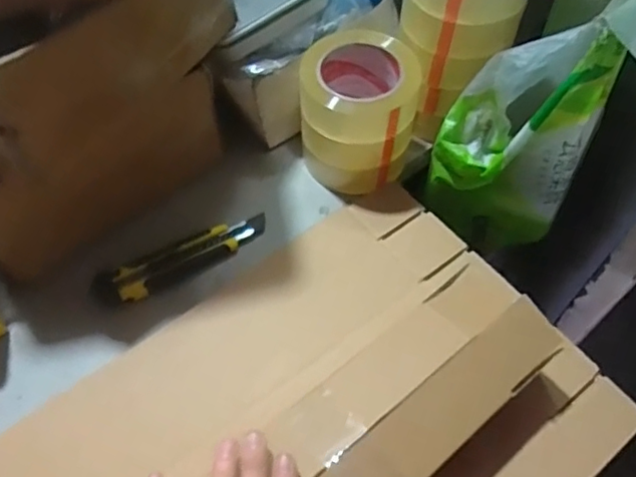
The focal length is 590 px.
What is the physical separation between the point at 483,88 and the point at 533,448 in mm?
318

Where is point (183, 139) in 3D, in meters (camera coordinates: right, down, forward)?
(-0.130, -0.095, 0.572)

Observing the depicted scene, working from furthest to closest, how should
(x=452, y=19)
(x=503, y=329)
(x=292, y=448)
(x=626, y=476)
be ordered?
(x=626, y=476) → (x=452, y=19) → (x=503, y=329) → (x=292, y=448)

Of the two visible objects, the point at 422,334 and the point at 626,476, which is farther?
the point at 626,476

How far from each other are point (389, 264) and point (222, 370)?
0.19 metres

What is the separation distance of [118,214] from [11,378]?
173mm

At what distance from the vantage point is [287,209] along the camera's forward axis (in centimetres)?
62.2

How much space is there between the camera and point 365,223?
598 mm

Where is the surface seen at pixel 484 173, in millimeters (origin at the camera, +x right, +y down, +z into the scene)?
(158, -62, 564)

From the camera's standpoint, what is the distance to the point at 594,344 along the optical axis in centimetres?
126.9

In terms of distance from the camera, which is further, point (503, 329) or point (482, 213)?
point (482, 213)

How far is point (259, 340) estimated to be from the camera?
0.54 metres

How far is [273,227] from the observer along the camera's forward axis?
0.61 m

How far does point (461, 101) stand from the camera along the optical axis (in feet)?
1.83

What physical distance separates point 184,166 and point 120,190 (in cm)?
7.3

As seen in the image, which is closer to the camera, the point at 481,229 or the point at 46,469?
the point at 46,469

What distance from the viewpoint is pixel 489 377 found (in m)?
0.44

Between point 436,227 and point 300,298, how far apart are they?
0.528 feet

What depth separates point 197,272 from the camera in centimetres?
57.5

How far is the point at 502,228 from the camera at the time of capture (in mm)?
709

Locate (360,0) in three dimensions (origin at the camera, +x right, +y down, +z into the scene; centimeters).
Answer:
(4.6, -25.7, 64.0)

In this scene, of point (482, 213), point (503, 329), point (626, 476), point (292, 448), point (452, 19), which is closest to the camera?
point (292, 448)

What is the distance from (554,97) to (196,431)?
1.369ft
